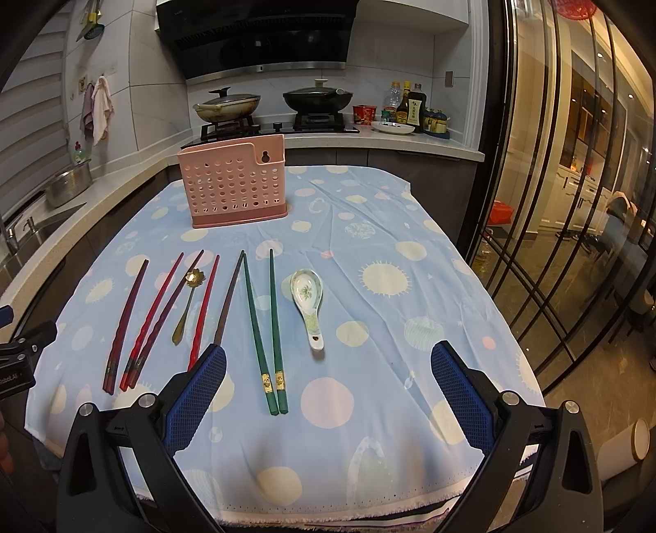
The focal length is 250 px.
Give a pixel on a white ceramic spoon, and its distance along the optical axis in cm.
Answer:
(308,299), 29.8 cm

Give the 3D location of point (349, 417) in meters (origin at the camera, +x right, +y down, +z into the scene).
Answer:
(0.017, 0.120, 0.192)

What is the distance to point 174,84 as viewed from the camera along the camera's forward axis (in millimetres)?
865

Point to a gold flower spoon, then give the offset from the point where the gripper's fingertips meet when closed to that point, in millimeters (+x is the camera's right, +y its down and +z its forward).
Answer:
(187, 306), offset (-179, 1, 153)

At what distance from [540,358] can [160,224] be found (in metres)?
1.38

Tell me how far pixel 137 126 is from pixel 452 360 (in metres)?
1.23

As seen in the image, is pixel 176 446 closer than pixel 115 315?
Yes

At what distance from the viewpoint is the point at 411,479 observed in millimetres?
145

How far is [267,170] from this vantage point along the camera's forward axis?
1.297 feet

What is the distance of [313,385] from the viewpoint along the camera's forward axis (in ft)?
0.71

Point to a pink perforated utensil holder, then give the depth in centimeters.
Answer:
(234, 185), 39.4 centimeters

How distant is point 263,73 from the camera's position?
104.5 cm

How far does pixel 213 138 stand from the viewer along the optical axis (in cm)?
92.9

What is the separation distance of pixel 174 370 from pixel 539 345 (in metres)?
1.21

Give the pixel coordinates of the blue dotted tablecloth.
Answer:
(390,328)

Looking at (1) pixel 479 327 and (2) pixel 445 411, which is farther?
(1) pixel 479 327

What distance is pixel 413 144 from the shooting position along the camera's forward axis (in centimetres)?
85.3

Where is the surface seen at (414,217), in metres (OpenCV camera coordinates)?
(0.168, -0.116, 0.475)

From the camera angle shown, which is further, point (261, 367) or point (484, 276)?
point (484, 276)

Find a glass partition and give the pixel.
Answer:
(574,205)

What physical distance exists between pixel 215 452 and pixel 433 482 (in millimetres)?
180

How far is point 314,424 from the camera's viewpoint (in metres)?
0.19
